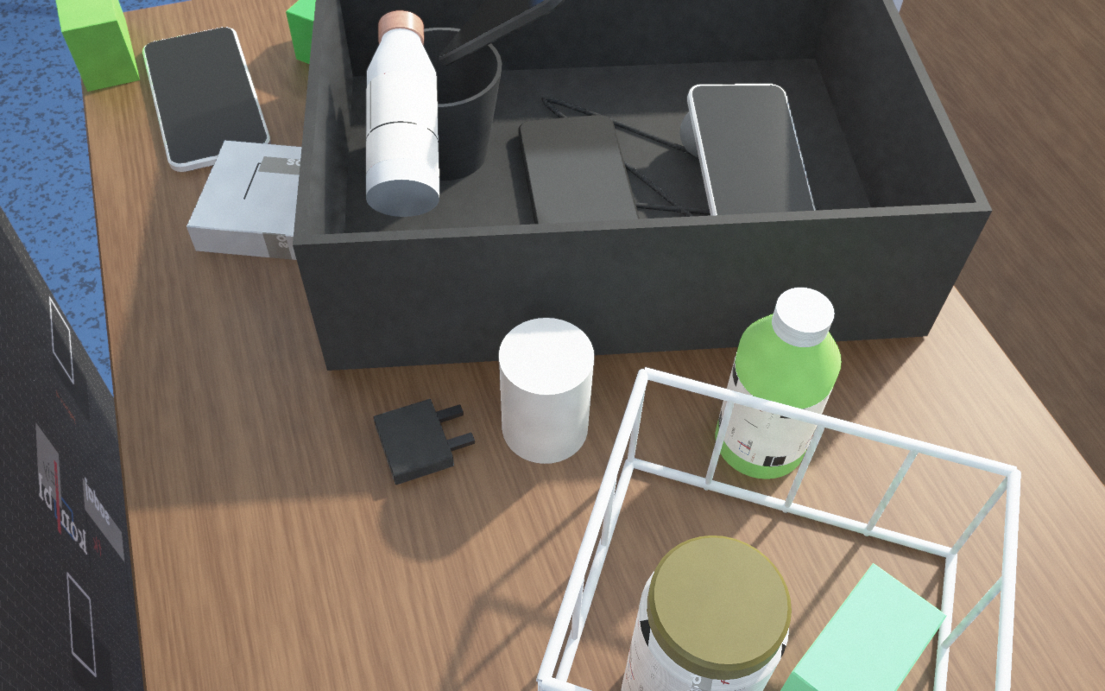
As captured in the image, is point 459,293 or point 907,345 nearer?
point 459,293

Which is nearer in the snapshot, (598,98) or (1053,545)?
(1053,545)

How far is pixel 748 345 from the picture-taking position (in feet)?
1.829

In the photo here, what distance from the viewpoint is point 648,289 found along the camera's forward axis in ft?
2.031

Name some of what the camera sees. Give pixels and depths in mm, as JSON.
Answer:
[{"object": "cylinder", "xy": [546, 389], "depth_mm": 563}, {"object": "bottle", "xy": [401, 121], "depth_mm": 630}]

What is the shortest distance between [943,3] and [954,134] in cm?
59.8

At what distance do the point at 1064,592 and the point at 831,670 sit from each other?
0.205 metres

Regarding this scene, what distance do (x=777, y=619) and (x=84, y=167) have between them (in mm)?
1731

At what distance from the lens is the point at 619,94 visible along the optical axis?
0.823m

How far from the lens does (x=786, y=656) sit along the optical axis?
552 millimetres

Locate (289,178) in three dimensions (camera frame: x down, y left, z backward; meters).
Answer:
(-0.120, 0.189, -0.729)

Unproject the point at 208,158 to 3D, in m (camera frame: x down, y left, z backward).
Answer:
(-0.141, 0.260, -0.766)

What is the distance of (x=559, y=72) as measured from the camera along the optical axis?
838 millimetres

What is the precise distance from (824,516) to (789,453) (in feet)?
0.138

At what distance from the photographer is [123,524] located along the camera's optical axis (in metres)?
1.162

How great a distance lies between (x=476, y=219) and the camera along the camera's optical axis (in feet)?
2.416

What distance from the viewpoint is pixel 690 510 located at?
604 millimetres

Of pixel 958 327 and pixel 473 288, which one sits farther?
pixel 958 327
